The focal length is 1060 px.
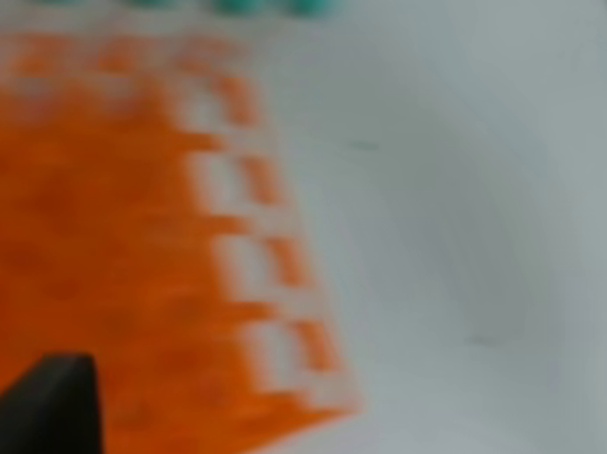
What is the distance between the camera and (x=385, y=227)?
650mm

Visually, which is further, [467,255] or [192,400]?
[467,255]

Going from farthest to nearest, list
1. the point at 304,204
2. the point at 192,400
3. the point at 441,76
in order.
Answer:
1. the point at 441,76
2. the point at 304,204
3. the point at 192,400

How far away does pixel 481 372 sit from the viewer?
2.144ft

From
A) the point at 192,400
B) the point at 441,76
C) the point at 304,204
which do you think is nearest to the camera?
the point at 192,400

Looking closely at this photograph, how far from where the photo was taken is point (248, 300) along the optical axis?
19.87 inches

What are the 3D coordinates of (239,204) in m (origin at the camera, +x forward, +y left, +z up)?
(0.521, 0.031, 0.011)

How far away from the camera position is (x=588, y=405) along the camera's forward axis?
70.8 cm

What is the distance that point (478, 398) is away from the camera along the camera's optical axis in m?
0.642

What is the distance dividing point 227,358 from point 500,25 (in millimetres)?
452

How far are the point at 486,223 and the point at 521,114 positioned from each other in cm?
12.0

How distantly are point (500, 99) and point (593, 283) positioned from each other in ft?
0.493

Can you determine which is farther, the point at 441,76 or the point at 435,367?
the point at 441,76

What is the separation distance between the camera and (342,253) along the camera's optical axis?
618mm

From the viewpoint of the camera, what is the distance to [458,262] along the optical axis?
681 mm

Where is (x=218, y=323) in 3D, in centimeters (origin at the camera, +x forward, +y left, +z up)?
(47.5, 3.8, -4.3)

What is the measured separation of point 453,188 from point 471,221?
0.99 inches

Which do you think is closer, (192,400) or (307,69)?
(192,400)

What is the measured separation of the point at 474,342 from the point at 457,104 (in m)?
0.180

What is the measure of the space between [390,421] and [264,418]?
138 mm

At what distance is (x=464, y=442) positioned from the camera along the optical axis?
2.036 ft

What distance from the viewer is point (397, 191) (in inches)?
26.38

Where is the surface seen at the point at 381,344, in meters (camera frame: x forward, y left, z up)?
(0.610, -0.045, -0.067)
